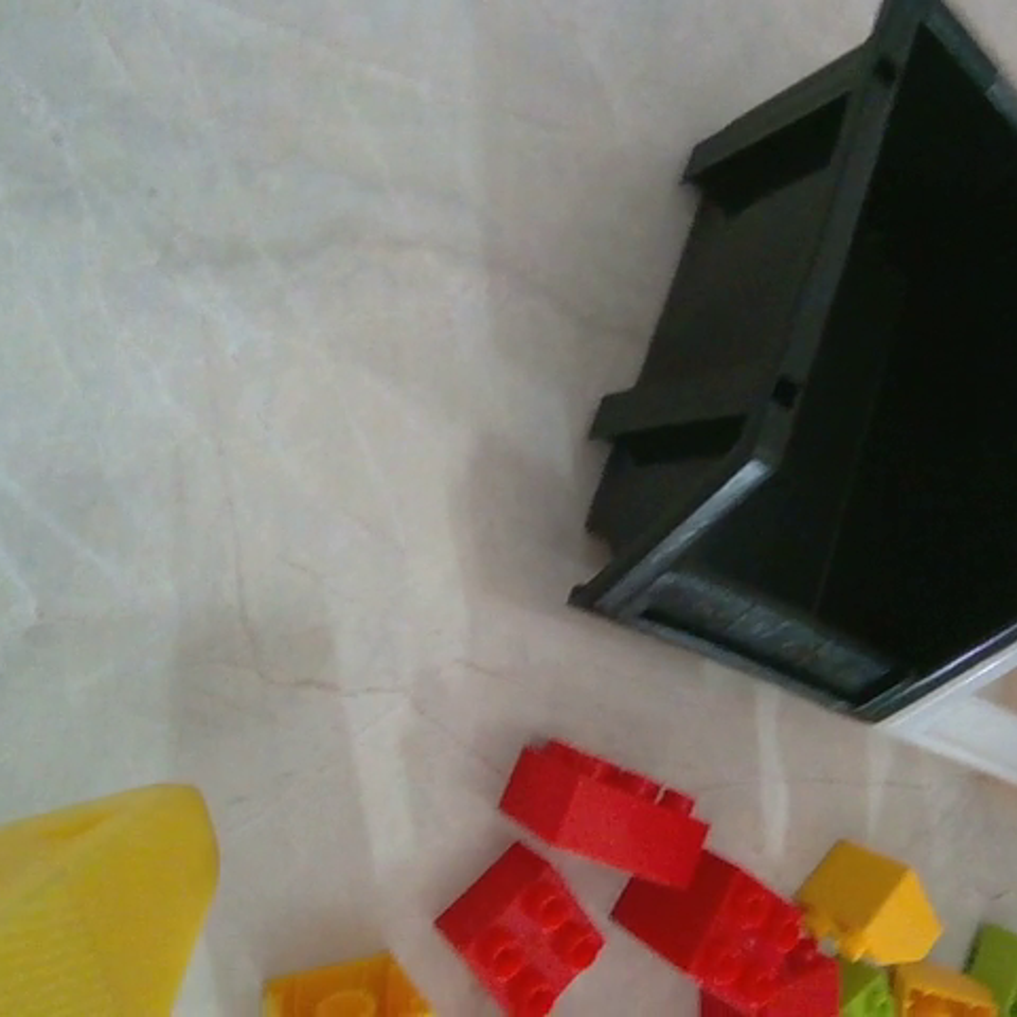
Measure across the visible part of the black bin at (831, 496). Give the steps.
Actual size ~ 18.3 cm
Opposite edges: (760, 673), (985, 56)
Apparent size = sqrt((985 - 760)**2 + (673 - 56)**2) = 657 px
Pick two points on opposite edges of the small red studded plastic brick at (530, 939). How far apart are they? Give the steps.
Actual size ~ 3.5 cm
Opposite edges: (475, 883), (568, 979)
Apparent size = sqrt((568 - 475)**2 + (979 - 883)**2) = 134 px
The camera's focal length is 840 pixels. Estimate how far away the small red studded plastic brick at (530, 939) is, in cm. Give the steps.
Depth = focal length * actual size / apparent size = 840 * 3.5 / 134 = 21.9 cm
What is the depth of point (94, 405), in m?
0.179
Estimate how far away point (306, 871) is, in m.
0.202
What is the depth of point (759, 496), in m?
0.282
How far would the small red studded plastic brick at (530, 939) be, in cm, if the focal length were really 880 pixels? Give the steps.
Depth = focal length * actual size / apparent size = 880 * 3.5 / 134 = 23.0 cm
